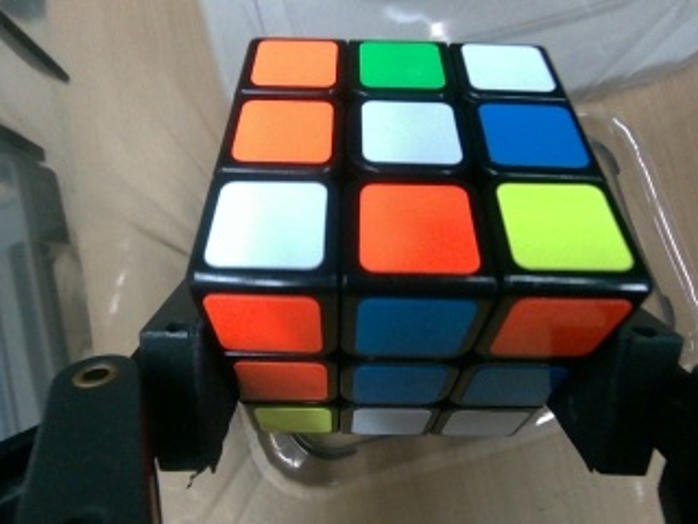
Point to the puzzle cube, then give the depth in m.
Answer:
(411, 219), 0.073 m

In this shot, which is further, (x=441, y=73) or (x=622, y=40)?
(x=622, y=40)

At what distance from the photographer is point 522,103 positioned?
89 millimetres

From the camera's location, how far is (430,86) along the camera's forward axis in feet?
0.30

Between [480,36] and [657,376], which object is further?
[480,36]

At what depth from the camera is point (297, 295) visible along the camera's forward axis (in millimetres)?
67

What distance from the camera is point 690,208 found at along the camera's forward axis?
219 mm

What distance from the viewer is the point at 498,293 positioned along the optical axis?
6.8 centimetres

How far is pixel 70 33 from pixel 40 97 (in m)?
0.03

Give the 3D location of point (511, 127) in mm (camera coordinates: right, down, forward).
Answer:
(29, -24, 85)

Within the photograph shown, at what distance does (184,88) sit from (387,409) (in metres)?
0.18

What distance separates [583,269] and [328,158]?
0.04 m

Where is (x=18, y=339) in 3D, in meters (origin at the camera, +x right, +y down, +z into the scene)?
(-0.136, 0.032, 0.190)

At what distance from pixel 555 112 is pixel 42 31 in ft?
0.76

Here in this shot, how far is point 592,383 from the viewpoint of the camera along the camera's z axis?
0.266 ft

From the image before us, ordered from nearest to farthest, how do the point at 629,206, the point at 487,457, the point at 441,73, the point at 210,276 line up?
the point at 210,276 < the point at 441,73 < the point at 487,457 < the point at 629,206

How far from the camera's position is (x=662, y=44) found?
232mm

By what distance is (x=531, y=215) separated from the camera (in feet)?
0.24
